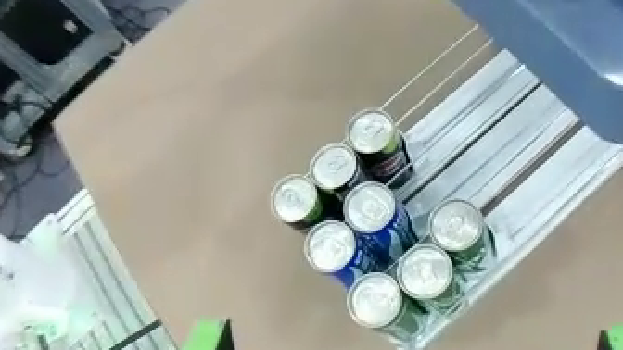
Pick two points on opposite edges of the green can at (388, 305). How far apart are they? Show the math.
Physical size ≈ 4.3 cm
Edges: (368, 326), (401, 293)
Size in pixels = √((401 − 368)² + (326 − 293)²) = 47 px
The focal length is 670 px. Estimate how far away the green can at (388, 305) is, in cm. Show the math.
Distance from the camera = focal length × physical size ÷ size in pixels = 670 × 4.3 ÷ 47 = 61.3 cm
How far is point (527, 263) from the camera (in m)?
0.731
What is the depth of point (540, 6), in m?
0.592
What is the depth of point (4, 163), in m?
2.098
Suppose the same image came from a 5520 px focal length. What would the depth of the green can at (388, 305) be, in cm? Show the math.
Distance from the camera = focal length × physical size ÷ size in pixels = 5520 × 4.3 ÷ 47 = 505.0 cm
